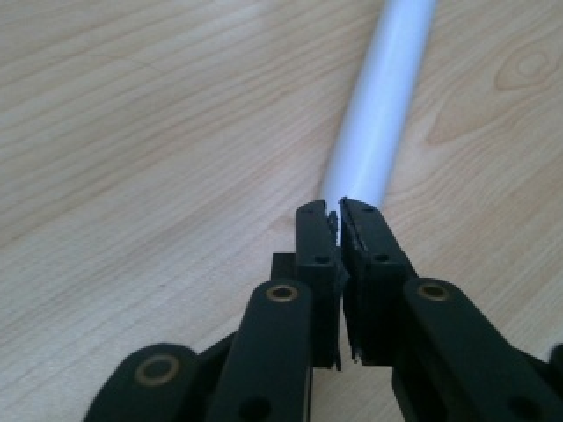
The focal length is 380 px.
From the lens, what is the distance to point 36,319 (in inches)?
4.94

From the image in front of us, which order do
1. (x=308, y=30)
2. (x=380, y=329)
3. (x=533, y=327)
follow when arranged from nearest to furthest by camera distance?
(x=380, y=329), (x=533, y=327), (x=308, y=30)

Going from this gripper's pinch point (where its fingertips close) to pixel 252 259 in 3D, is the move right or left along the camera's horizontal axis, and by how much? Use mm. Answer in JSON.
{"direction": "left", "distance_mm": 24}

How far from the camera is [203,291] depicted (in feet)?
0.44

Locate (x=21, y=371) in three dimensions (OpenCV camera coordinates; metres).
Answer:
(-0.080, 0.050, 0.119)

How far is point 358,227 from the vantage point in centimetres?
8.7

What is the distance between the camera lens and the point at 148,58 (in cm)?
17.1

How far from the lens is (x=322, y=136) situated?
16.6 centimetres

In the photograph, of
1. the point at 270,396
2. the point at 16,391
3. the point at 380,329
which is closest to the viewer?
the point at 270,396

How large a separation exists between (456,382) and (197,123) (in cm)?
13.9

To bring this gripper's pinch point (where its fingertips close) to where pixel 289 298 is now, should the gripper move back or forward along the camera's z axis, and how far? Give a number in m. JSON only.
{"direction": "back", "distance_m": 0.042}

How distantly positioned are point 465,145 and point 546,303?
75 mm

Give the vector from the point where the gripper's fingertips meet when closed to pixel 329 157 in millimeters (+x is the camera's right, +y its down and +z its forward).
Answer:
(7, -30, 49)

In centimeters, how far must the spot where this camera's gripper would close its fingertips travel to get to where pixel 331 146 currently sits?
6.2

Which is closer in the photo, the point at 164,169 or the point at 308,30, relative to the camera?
the point at 164,169

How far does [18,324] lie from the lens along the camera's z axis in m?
0.12

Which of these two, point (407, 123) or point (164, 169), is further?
point (407, 123)

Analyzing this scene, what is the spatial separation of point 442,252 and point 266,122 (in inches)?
3.57

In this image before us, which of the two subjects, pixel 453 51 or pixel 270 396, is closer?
pixel 270 396

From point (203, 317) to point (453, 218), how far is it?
107mm

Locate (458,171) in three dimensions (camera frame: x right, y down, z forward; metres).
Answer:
(0.079, -0.018, 0.167)

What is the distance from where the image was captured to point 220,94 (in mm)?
168

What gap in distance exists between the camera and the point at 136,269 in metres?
0.14

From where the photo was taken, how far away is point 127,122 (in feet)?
0.52

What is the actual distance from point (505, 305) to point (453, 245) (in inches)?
1.18

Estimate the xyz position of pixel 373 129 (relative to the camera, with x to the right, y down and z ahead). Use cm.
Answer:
(3.7, -3.2, 15.0)

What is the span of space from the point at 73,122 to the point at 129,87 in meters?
0.03
